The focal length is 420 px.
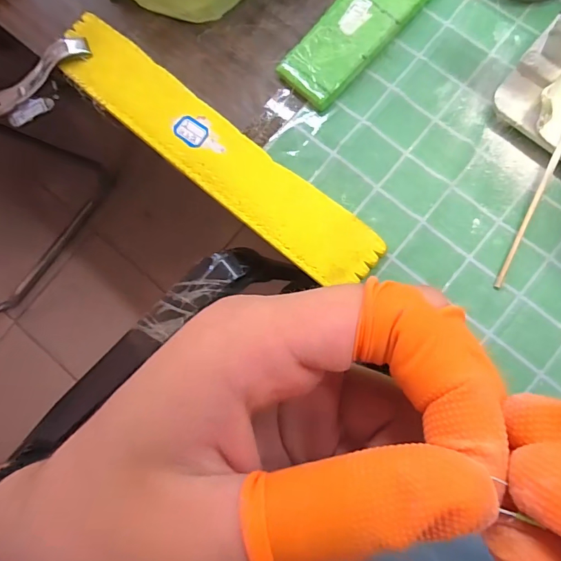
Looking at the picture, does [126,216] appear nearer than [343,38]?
No

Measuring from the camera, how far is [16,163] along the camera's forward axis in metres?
1.364

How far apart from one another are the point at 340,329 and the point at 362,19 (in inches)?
13.76

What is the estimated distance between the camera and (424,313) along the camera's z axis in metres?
0.096

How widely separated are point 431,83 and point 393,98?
1.38 inches

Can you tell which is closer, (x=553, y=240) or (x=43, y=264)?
(x=553, y=240)

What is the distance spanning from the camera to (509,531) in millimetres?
80

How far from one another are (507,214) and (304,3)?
262mm

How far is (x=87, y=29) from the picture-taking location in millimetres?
413

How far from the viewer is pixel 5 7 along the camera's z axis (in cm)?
45.4

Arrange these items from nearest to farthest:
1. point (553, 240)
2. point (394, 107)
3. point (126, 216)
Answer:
point (553, 240), point (394, 107), point (126, 216)

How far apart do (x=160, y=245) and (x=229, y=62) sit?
0.853 metres

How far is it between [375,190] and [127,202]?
0.962m

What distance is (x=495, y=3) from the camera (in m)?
0.341

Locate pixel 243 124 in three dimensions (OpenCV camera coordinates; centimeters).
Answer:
(-2.6, -13.4, 37.4)

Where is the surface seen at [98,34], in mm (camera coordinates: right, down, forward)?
(-153, -216, 408)

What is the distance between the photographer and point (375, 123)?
34.7 cm

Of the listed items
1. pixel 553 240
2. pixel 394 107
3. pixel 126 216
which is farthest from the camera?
pixel 126 216

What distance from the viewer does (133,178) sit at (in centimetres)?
114.6

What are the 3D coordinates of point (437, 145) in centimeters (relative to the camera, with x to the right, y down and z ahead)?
(13.4, -11.3, 33.2)

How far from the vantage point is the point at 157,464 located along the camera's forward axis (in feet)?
0.322

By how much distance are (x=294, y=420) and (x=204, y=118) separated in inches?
12.01

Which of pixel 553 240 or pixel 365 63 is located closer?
pixel 553 240
